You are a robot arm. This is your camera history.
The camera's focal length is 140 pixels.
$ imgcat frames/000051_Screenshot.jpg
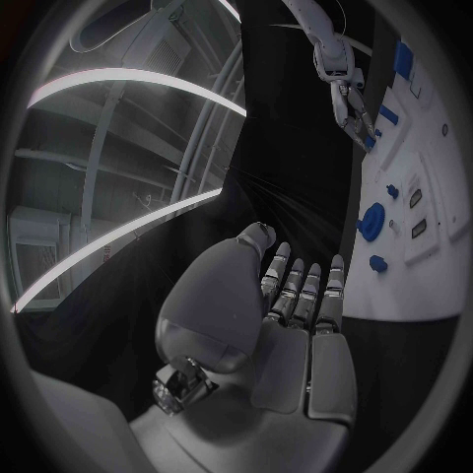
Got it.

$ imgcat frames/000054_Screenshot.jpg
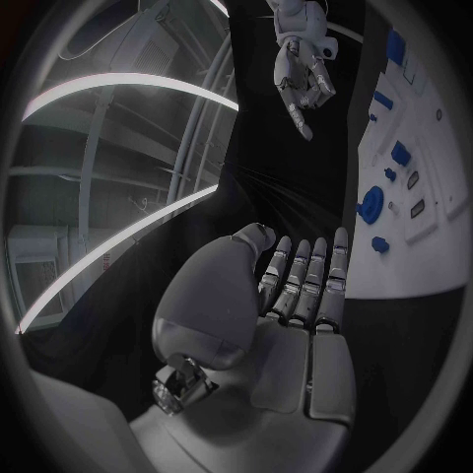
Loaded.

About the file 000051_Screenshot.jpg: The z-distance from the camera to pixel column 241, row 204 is 132 centimeters.
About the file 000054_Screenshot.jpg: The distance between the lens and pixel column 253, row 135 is 141 centimeters.
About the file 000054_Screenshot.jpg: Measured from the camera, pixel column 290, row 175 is 124 centimeters away.
